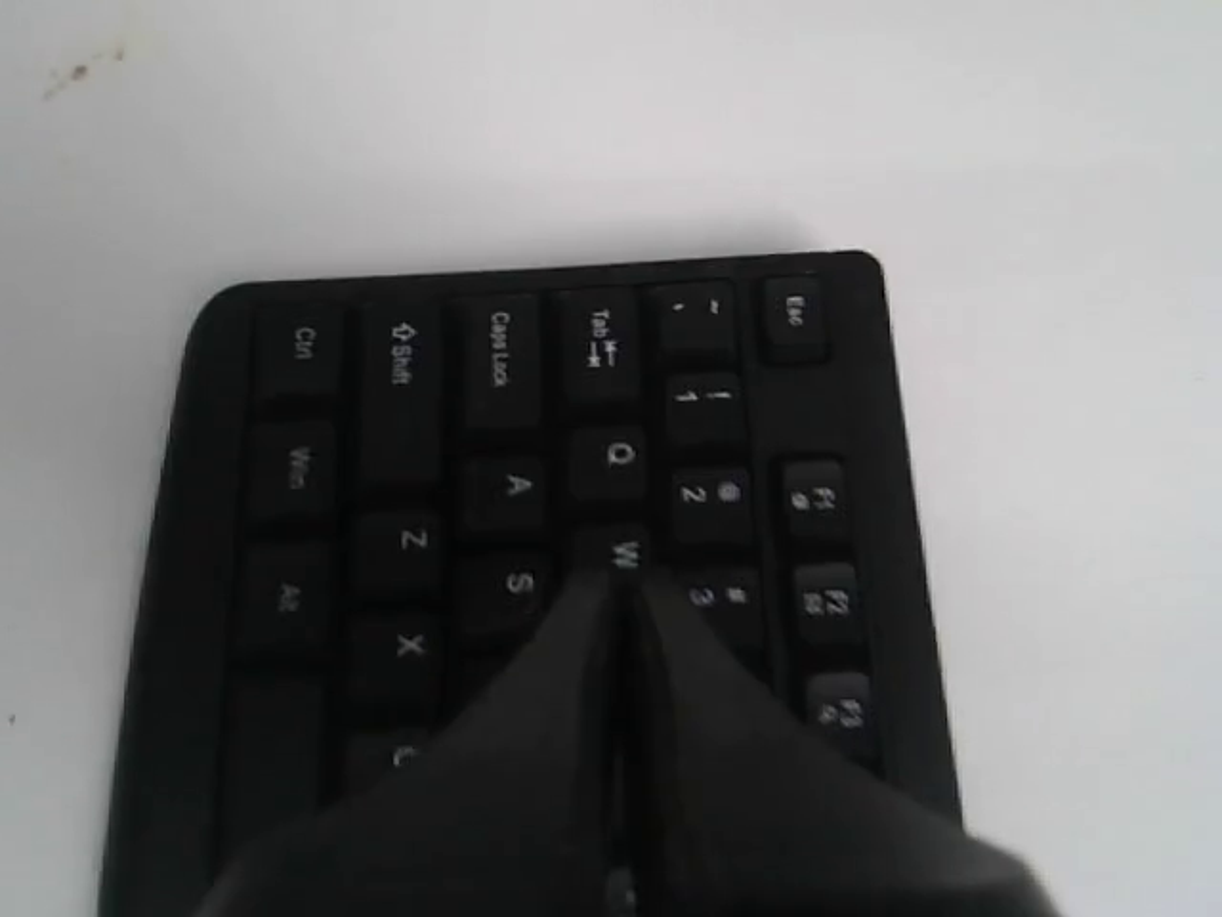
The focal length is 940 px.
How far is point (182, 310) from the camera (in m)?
0.201
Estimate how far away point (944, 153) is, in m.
0.217
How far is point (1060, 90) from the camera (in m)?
0.223
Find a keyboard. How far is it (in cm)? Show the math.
Pixel: (401, 453)
Edge pixels: (140, 609), (915, 511)
Apparent size = sqrt((915 - 140)**2 + (609 - 511)**2) = 781 px
Physical size ~ 14.2 cm
Depth = focal length * physical size / apparent size = 940 * 14.2 / 781 = 17.1 cm
